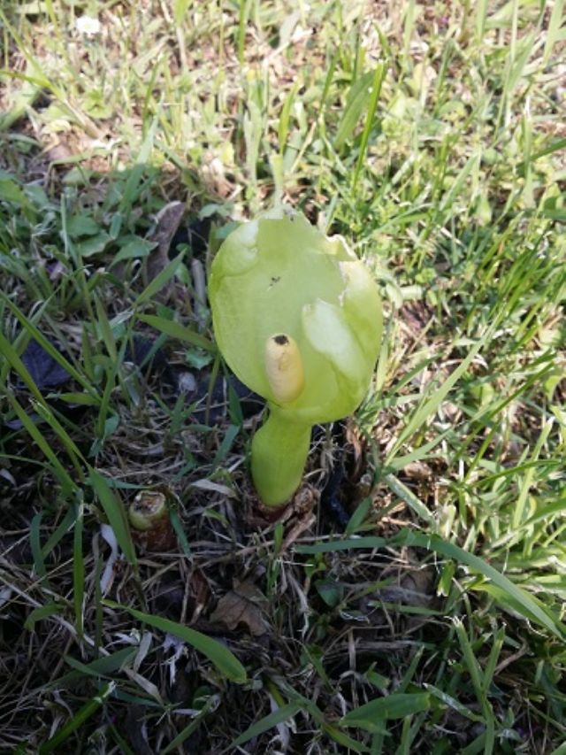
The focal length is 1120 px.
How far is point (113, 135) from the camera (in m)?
0.735
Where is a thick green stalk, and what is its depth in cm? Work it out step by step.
Position in the image: (279, 457)
Edges: (271, 505), (286, 412)
Span in pixels = sqrt((286 - 271)^2 + (505 - 412)^2) = 94 px
Real span ≈ 4.3 cm
Distance from the camera = focal length * real span / span in pixels = 1120 * 4.3 / 94 = 51.2 cm
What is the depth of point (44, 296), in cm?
63.6
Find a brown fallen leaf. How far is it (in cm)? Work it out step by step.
Position in the image: (242, 609)
Edges: (220, 598), (268, 625)
Span in pixels = sqrt((268 - 220)^2 + (625 - 598)^2) = 55 px
Real span ≈ 2.7 cm
Distance from the camera = focal length * real span / span in pixels = 1120 * 2.7 / 55 = 55.0 cm
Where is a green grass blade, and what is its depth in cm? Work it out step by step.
Position in the image: (195, 641)
Edges: (106, 600), (246, 674)
Span in pixels = sqrt((246 - 106)^2 + (674 - 600)^2) = 158 px
Real span ≈ 7.0 cm
Distance from the camera = focal length * real span / span in pixels = 1120 * 7.0 / 158 = 49.6 cm
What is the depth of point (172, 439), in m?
0.599
